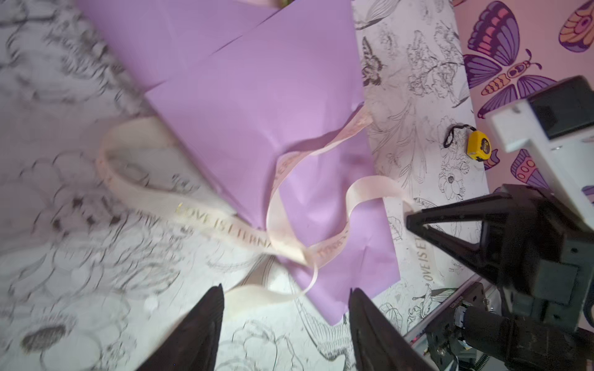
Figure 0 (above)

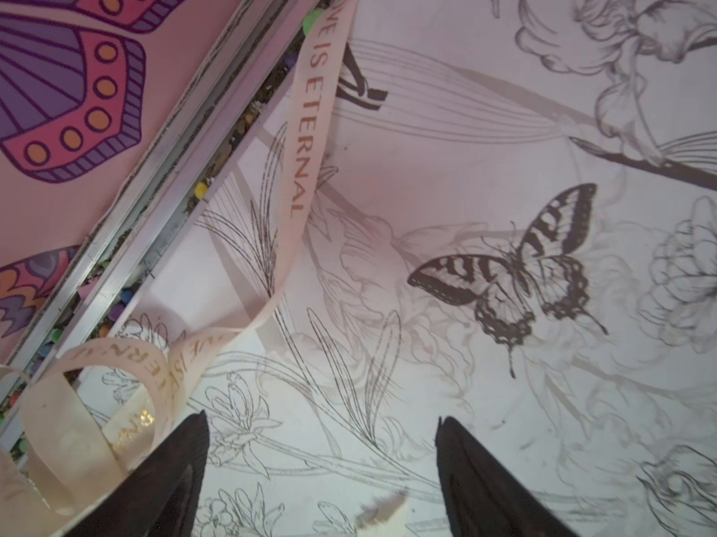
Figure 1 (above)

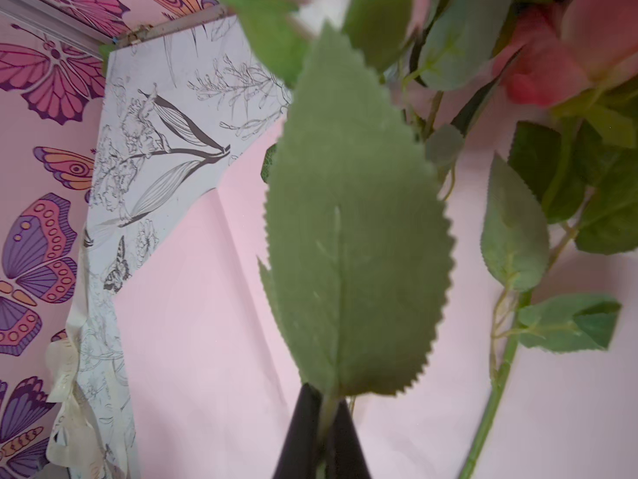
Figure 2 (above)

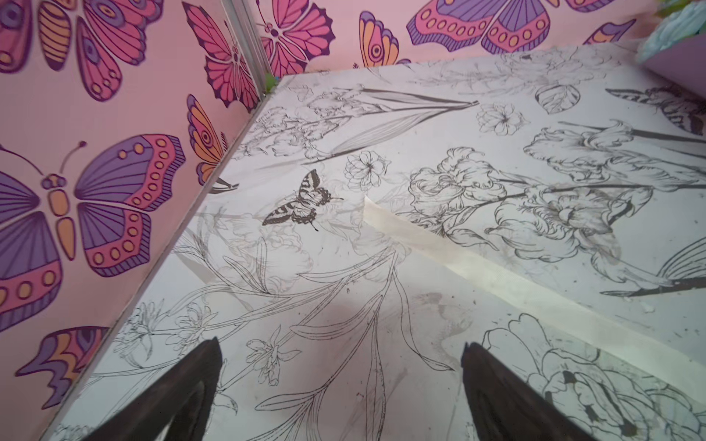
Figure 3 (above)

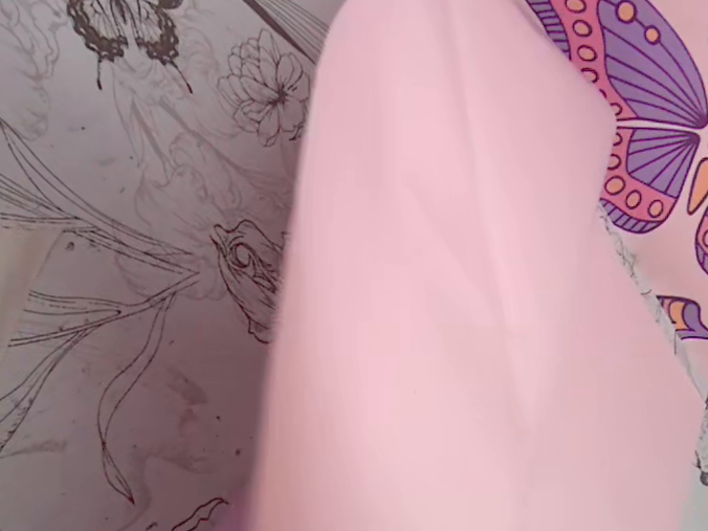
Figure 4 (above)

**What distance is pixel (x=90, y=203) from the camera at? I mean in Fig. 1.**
The distance from the camera to pixel (x=90, y=203) is 0.166 m.

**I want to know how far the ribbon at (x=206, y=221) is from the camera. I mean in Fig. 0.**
The distance between the lens and the ribbon at (x=206, y=221) is 0.210 m.

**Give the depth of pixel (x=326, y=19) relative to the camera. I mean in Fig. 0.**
Relative to the camera, pixel (x=326, y=19) sits at a depth of 0.244 m.

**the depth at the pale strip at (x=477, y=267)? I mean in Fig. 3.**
In camera coordinates, the pale strip at (x=477, y=267) has a depth of 0.203 m.

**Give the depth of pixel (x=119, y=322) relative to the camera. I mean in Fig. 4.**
Relative to the camera, pixel (x=119, y=322) sits at a depth of 0.258 m.

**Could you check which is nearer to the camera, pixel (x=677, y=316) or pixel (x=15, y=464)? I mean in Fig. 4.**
Comparing pixel (x=677, y=316) with pixel (x=15, y=464), the nearer to the camera is pixel (x=15, y=464).

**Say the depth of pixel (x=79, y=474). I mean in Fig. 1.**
Pixel (x=79, y=474) has a depth from the camera of 0.135 m.

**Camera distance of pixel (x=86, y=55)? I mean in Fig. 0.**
Pixel (x=86, y=55) is at a depth of 0.180 m.

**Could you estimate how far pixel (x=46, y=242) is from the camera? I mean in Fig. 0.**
Seen from the camera, pixel (x=46, y=242) lies at a depth of 0.158 m.

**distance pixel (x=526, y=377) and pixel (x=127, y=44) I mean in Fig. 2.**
A straight line from pixel (x=526, y=377) to pixel (x=127, y=44) would be 0.634 m long.

